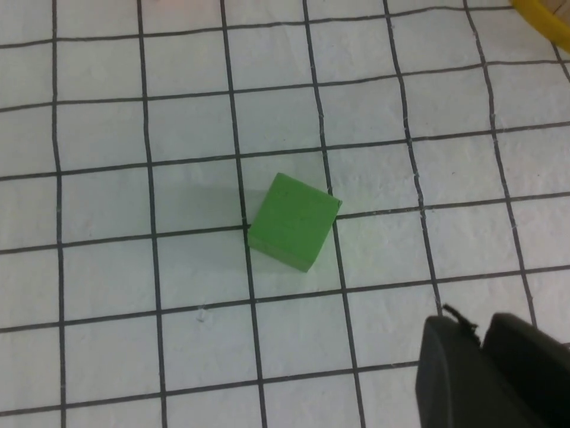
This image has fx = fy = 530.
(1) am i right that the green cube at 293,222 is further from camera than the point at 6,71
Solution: Nope
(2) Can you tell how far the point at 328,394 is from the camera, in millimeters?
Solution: Around 267 mm
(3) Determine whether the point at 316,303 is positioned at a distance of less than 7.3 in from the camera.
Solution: Nope
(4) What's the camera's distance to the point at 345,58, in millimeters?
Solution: Around 318 mm
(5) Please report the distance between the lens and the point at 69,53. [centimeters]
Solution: Around 30.2 cm
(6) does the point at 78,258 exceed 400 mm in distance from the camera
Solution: Nope
